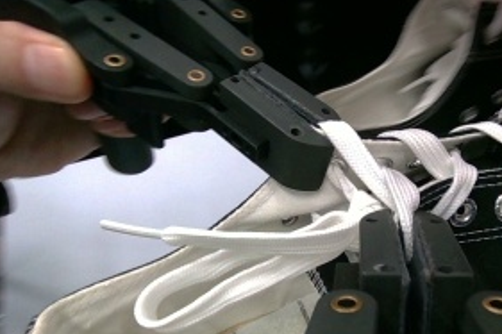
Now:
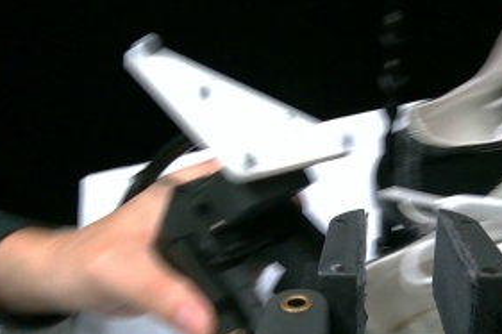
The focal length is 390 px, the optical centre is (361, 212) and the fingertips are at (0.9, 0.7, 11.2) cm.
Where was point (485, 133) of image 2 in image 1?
[401, 116]
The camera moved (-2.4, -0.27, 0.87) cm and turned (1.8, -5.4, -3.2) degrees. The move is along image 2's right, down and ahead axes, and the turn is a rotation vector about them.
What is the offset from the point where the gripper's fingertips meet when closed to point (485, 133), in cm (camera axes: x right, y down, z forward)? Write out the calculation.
Match in image 1: (401, 116)
Lens distortion: small
Corrected for the turn = (401, 116) rotated by (-1.8, 5.4, 3.2) degrees = (443, 131)
Parallax in x = 443 - 485 = -42 px
Pixels from centre = 443 - 361 = 82 px
Depth = (focal length · move right - pixels from centre · move ahead) / parallax = (390 · (-2.4) - 82 · 0.87) / (-42) = (-936 - 71.34) / (-42) = -1007.34 / (-42) = 24.0 cm
Right of the camera = (x - centre x) · depth / focal length = (485 - 361) · 24.0 / 390 = 7.6 cm
Down from the camera = (y - centre y) · depth / focal length = (133 - 212) · 24.0 / 390 = -4.9 cm
Offset = (right, down, depth) - fingertips = (7.6, -4.9, 24.0) - (0.9, 0.7, 11.2) = (6.7, -5.6, 12.8) cm
Between the fingers? no
